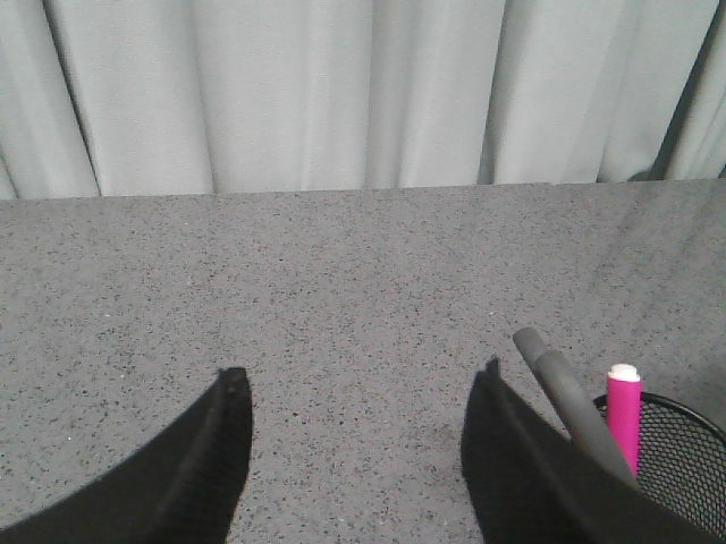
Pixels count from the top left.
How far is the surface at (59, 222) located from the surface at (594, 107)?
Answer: Approx. 53.9 cm.
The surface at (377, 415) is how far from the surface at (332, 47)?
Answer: Approx. 31.3 cm.
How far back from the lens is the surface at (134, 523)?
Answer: Approx. 6.2 cm.
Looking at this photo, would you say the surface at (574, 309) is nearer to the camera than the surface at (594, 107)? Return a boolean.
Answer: True
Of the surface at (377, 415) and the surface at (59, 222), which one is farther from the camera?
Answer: The surface at (59, 222).
